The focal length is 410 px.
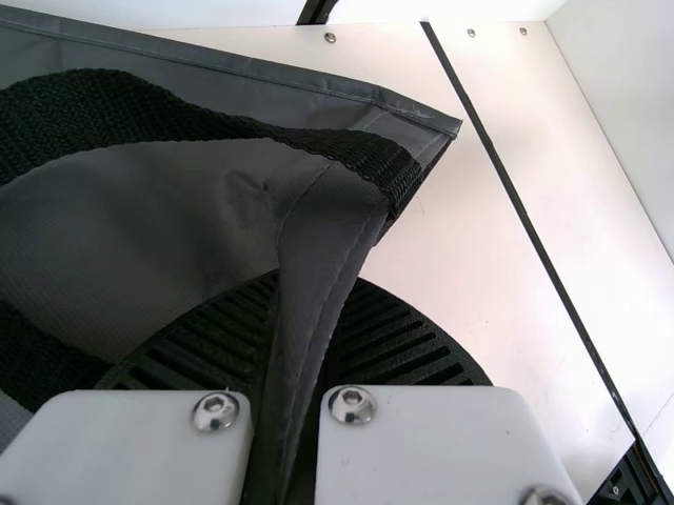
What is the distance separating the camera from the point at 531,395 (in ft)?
1.453

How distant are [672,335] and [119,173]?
2.431 ft

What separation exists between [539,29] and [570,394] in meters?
0.590

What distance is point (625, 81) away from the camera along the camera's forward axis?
64.6 centimetres

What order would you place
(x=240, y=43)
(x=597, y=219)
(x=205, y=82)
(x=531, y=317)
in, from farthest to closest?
1. (x=597, y=219)
2. (x=531, y=317)
3. (x=240, y=43)
4. (x=205, y=82)

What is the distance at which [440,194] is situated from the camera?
0.470 metres

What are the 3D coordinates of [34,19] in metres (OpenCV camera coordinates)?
(-0.219, -0.164, 0.295)

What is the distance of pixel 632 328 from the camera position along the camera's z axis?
561 millimetres

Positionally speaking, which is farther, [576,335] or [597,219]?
[597,219]

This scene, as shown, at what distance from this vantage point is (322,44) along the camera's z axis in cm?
45.5

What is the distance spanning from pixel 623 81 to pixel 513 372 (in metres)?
0.523

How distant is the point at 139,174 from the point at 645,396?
2.101 feet

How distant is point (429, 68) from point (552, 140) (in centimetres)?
23.0

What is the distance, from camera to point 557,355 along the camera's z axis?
1.571 ft

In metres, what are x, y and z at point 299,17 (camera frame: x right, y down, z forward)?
(-0.040, -0.246, 0.439)

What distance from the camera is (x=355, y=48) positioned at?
0.477m

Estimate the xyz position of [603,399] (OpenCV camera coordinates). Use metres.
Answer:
(0.324, 0.186, 0.493)

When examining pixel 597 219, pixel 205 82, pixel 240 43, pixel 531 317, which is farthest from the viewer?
pixel 597 219

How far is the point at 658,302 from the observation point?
2.003ft

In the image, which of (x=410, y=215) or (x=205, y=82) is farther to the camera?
(x=410, y=215)

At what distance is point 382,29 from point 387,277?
12.54 inches

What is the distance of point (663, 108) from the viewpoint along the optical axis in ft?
2.026
